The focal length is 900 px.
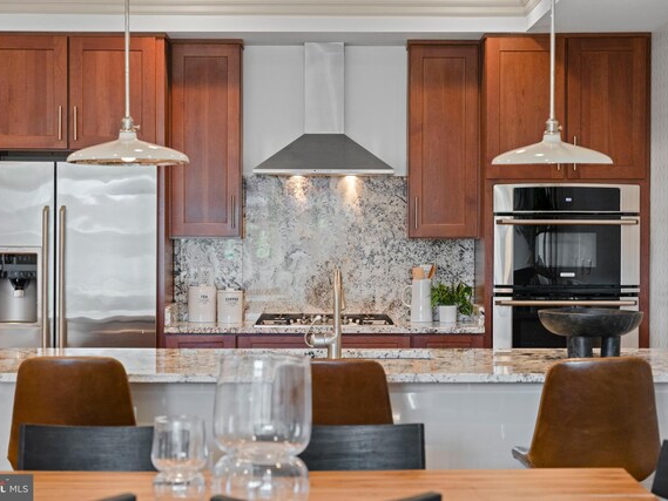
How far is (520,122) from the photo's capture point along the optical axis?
4.75 meters

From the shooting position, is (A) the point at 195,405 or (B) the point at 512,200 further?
(B) the point at 512,200

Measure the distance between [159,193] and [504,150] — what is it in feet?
6.04

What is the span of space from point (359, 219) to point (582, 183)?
1280 millimetres

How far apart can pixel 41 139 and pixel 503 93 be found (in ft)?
8.04

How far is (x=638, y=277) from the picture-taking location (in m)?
4.78

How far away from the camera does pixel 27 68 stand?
185 inches

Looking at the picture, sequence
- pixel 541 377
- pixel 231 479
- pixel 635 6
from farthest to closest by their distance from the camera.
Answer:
pixel 635 6, pixel 541 377, pixel 231 479

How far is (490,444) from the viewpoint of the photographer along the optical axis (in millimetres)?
3043

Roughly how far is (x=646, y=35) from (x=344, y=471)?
362cm

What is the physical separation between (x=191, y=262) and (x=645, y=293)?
8.32 feet

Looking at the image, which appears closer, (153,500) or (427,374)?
(153,500)

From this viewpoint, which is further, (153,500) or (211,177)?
(211,177)

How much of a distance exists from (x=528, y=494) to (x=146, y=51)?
11.8 feet

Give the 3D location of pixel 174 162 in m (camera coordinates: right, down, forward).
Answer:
(-0.59, -0.32, 3.29)

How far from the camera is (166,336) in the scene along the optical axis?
187 inches

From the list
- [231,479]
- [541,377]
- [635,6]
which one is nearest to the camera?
[231,479]

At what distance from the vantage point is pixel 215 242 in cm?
524

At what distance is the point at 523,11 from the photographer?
183 inches

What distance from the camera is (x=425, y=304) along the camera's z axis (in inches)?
197

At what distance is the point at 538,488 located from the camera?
1829 mm

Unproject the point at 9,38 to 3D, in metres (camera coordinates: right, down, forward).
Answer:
(-1.70, -1.12, 4.69)

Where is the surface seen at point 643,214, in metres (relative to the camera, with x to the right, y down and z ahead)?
(1.66, -0.19, 4.79)
